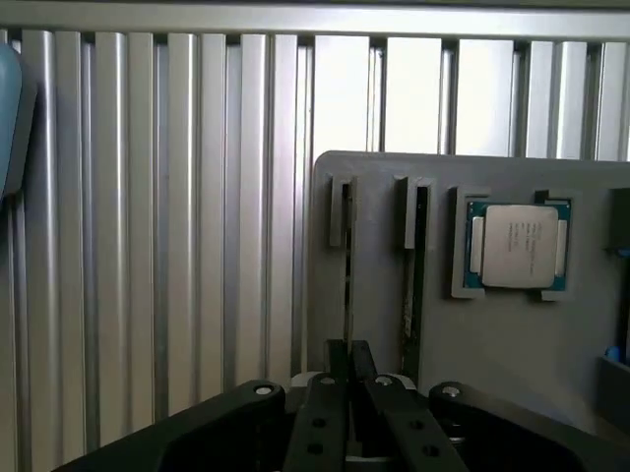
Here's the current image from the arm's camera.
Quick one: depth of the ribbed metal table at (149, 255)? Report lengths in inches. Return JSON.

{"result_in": 8.6}

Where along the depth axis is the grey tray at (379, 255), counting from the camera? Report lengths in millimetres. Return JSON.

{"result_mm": 209}

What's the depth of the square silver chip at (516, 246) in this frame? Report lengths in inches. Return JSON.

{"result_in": 7.7}

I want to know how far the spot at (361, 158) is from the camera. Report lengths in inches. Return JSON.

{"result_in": 8.2}

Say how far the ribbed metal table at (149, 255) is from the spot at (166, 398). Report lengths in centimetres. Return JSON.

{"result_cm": 8.4}

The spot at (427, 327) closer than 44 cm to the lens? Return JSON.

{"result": true}

